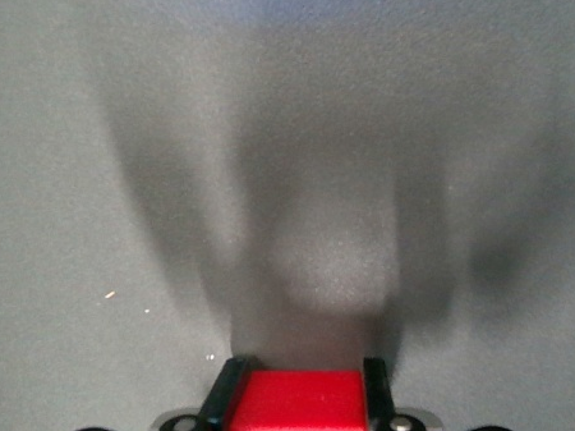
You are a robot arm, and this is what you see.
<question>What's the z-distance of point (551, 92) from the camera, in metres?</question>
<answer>Approximately 0.113 m</answer>
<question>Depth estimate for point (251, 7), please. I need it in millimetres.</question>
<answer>Approximately 116 mm</answer>
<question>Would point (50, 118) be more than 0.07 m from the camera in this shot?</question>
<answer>Yes</answer>
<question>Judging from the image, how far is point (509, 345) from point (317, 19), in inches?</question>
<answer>Approximately 4.1 in</answer>
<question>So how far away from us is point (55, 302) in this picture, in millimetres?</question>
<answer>Approximately 155 mm</answer>
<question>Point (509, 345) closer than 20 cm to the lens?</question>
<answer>Yes</answer>
